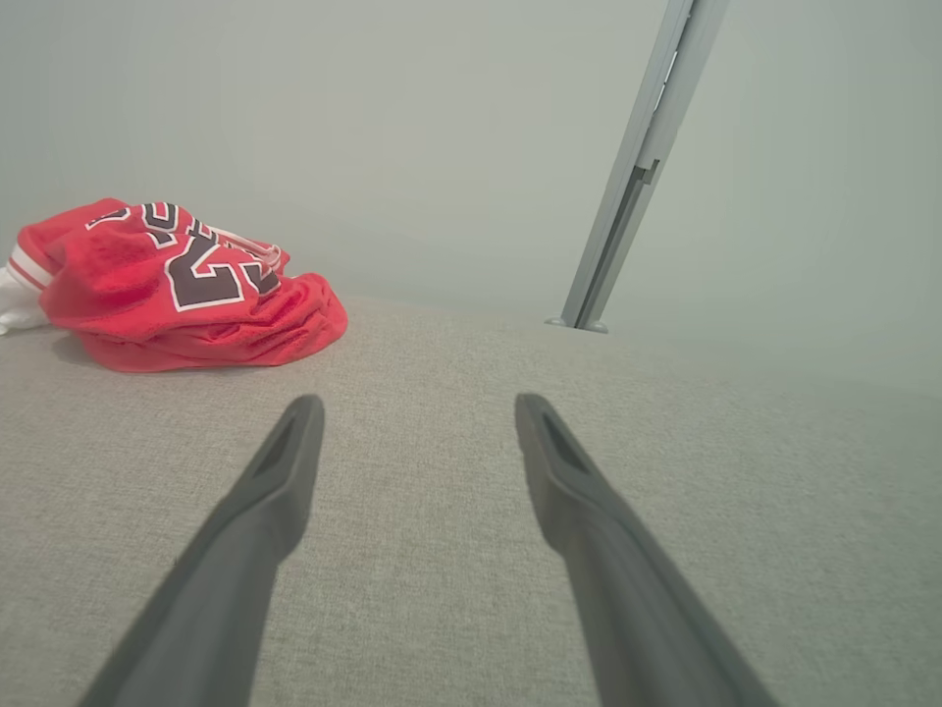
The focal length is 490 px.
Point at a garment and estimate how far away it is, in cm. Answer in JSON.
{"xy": [173, 293], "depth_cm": 29.3}
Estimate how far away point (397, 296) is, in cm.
78.2
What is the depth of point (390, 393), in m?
0.325
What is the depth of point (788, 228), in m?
0.718
